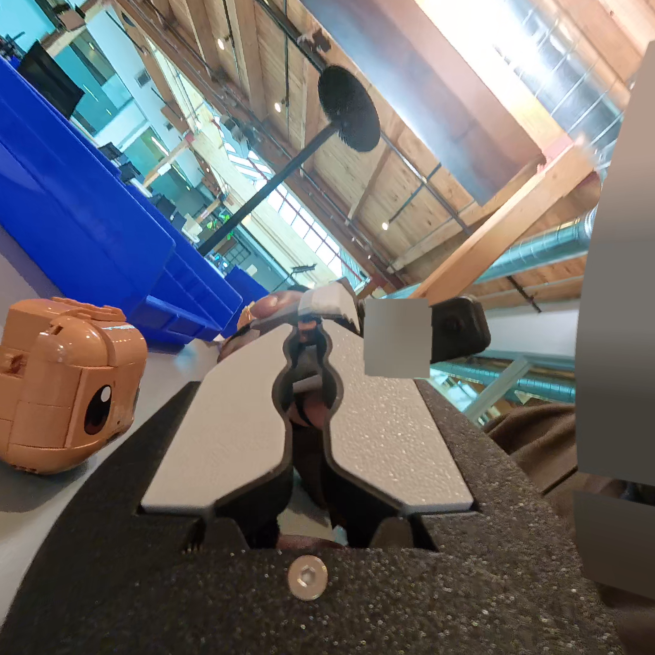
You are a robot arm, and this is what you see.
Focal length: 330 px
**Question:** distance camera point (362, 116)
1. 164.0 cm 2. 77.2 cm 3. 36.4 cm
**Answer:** 1.

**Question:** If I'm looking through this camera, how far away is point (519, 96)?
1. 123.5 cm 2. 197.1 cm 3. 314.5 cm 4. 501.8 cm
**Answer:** 2.

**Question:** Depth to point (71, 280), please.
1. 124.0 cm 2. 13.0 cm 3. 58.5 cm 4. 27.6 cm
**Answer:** 4.

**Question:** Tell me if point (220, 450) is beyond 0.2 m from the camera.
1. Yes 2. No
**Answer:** 2.

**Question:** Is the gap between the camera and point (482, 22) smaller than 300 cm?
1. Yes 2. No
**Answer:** 1.

